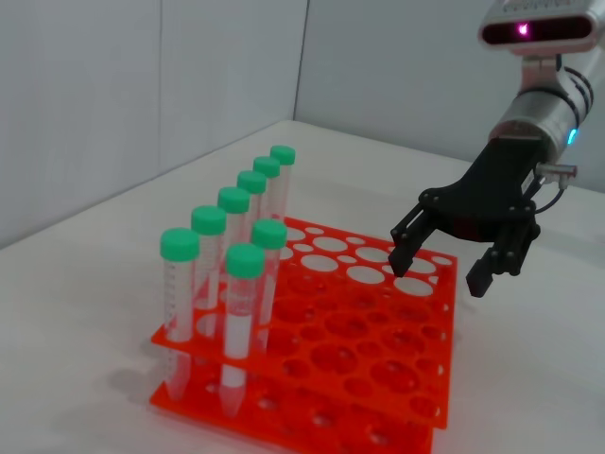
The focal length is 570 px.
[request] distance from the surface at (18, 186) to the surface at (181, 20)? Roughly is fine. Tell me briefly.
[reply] About 25 cm, straight-line.
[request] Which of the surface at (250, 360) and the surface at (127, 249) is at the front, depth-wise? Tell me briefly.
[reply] The surface at (250, 360) is in front.
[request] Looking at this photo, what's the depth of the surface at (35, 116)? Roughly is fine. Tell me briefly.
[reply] The surface at (35, 116) sits about 48 cm away.
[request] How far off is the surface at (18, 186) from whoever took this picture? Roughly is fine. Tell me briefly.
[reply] Roughly 48 cm.
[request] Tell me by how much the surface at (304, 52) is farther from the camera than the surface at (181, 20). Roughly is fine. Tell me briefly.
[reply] Around 31 cm, I think.
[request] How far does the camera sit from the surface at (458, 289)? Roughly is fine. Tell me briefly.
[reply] The camera is 54 cm from the surface at (458, 289).
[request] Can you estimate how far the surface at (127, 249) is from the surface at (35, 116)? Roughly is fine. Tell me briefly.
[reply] Around 13 cm, point to point.
